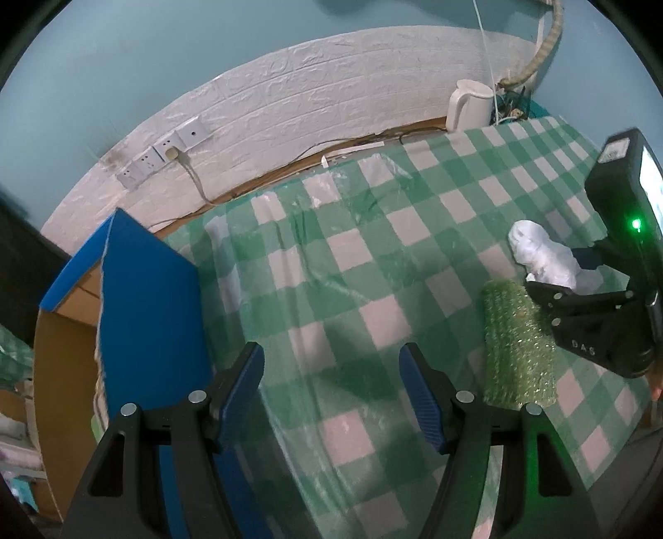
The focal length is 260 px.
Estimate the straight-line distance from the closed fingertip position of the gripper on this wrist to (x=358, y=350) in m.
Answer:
0.05

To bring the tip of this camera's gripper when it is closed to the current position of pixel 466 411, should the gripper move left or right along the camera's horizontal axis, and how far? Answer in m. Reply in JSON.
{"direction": "right", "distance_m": 0.043}

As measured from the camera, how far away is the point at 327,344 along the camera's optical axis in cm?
18.0

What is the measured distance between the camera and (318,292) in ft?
0.65

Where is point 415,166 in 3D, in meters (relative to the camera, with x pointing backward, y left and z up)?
(-0.235, -0.089, 0.116)

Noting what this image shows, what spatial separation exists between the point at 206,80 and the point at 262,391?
70.2 centimetres

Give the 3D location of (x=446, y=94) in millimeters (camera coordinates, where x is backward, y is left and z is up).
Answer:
(-655, -413, 656)

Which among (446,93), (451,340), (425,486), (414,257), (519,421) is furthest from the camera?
(446,93)

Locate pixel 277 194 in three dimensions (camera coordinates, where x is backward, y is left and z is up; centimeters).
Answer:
(-23.6, 5.1, 8.3)

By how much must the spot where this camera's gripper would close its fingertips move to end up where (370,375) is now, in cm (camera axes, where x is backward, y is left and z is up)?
(-3.9, -2.9, -3.3)

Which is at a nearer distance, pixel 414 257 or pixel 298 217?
pixel 414 257

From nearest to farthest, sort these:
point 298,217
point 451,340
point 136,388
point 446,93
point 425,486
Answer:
point 136,388, point 425,486, point 451,340, point 298,217, point 446,93

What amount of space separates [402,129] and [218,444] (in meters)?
0.96

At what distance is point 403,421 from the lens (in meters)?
0.15

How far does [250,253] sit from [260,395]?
0.12 metres

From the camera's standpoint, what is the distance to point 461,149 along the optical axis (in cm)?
23.6

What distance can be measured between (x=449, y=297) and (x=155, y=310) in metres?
0.23

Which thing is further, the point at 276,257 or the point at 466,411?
the point at 276,257

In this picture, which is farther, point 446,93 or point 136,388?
point 446,93

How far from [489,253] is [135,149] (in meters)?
0.85

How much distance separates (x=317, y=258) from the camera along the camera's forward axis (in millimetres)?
212

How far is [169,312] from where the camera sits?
166 millimetres

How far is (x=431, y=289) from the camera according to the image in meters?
0.19

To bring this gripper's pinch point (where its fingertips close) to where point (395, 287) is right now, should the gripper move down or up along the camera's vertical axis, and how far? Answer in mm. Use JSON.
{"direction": "up", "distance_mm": 28}

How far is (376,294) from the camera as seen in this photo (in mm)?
197

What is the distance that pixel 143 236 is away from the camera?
164 mm

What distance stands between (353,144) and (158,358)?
2.779ft
